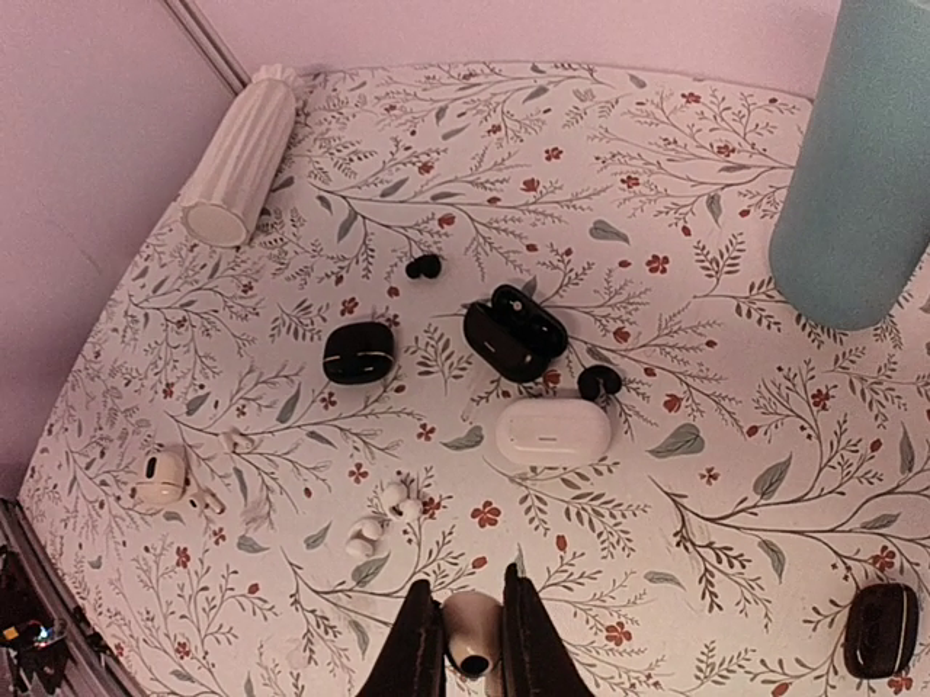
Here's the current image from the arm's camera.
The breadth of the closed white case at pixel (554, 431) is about 3.8 cm.
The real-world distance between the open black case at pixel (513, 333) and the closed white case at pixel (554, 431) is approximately 6.8 cm.
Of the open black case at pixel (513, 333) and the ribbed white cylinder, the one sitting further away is the ribbed white cylinder.
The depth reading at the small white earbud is 7.4 cm.
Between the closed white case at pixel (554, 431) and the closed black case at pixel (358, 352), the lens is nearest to the closed white case.
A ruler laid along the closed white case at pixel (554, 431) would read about 6.6 cm.
